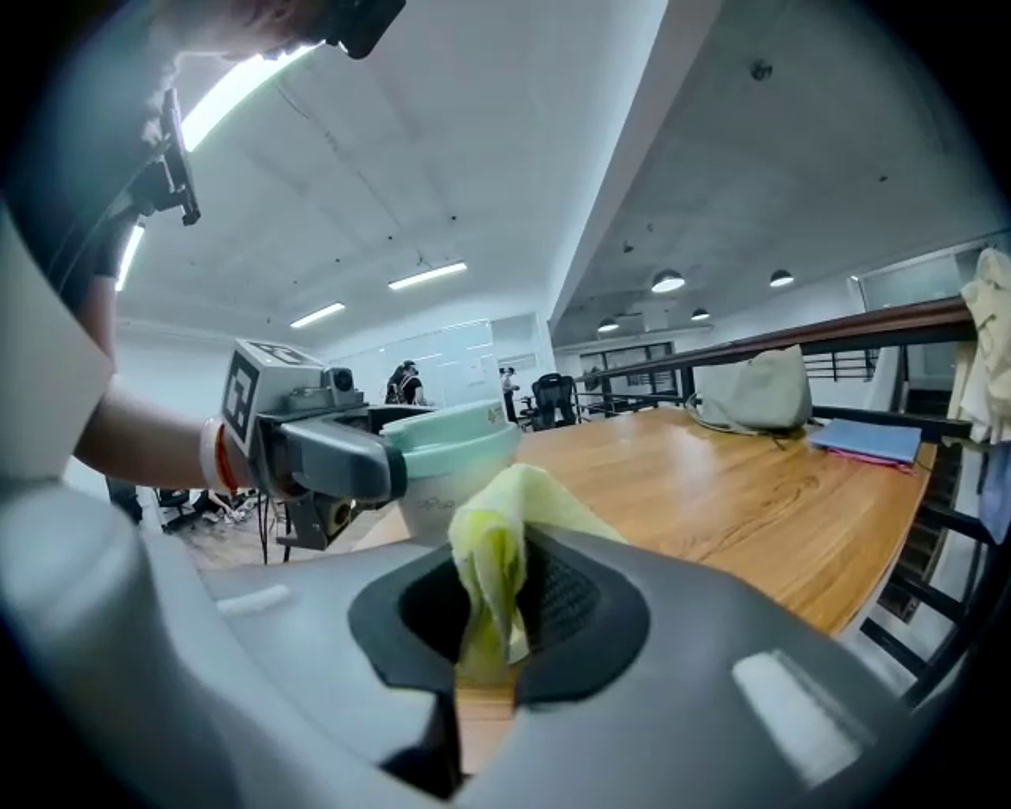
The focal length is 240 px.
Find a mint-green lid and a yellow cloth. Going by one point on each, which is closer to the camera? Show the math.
Mint-green lid: pixel (439, 443), depth ≈ 12.3 cm
Yellow cloth: pixel (485, 530), depth ≈ 8.2 cm
Compare the depths: 8.2 < 12.3
Answer: yellow cloth
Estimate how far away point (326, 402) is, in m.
0.156
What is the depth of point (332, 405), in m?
0.162
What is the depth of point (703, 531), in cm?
20.9
